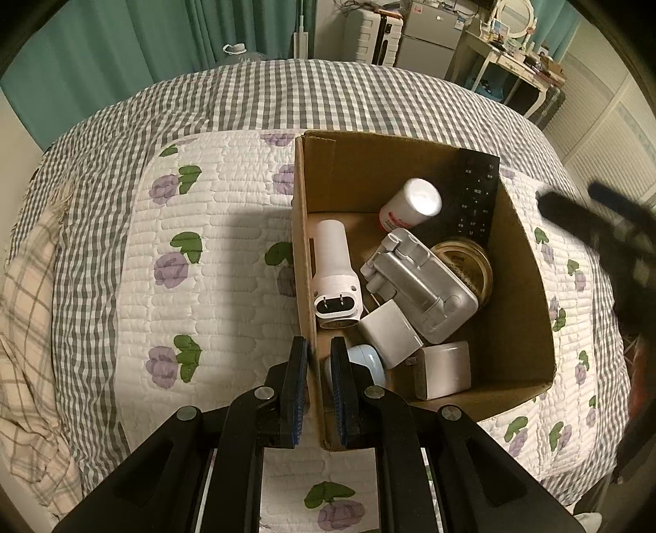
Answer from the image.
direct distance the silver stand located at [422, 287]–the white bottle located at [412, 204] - 7 centimeters
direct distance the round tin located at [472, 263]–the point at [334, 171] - 14 centimeters
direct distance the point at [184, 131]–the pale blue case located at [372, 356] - 40 centimeters
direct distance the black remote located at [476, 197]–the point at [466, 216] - 2 centimeters
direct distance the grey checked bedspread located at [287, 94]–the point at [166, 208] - 26 centimeters
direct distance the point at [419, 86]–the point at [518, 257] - 41 centimeters
